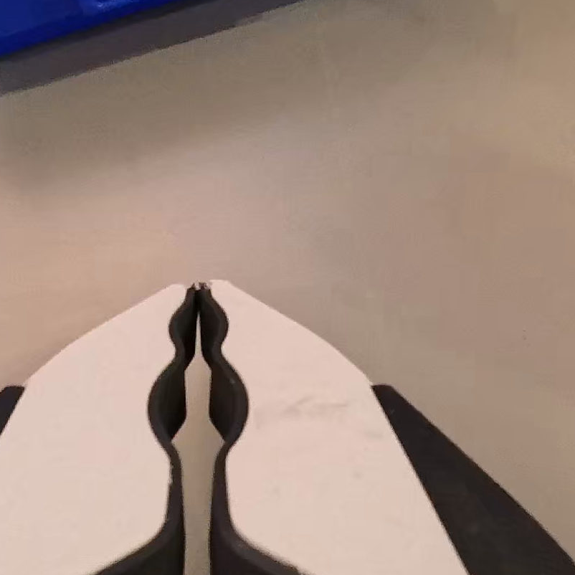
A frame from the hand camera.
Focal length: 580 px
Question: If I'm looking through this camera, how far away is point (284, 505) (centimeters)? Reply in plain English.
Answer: 7.3 centimetres, roughly.

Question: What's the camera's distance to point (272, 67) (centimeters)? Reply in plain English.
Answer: Maybe 19.7 centimetres.

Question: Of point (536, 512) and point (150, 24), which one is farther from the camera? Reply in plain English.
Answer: Point (150, 24) is more distant.

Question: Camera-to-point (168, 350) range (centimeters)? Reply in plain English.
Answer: It's about 10.0 centimetres away.

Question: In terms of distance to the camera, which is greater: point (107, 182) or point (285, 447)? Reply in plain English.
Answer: Point (107, 182) is the farther one.

